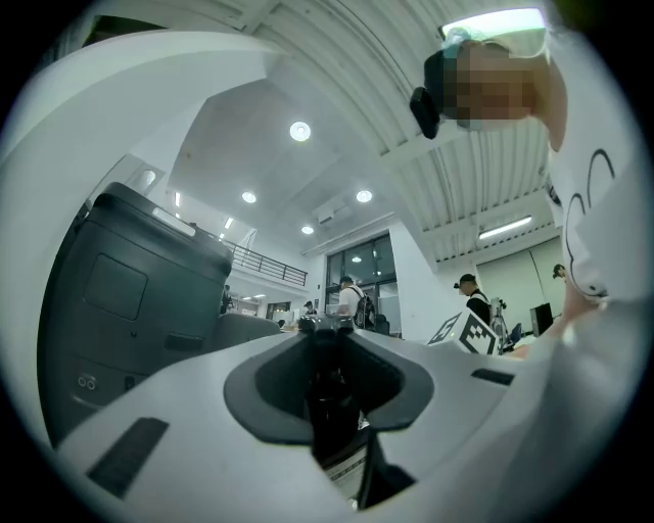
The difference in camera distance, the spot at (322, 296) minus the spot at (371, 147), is 5.01 metres.
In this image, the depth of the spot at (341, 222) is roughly 5.81 metres.
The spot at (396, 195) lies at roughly 1.80 metres from the camera.
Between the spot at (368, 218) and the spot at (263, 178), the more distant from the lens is the spot at (368, 218).
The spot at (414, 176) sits 1.73 metres from the camera.
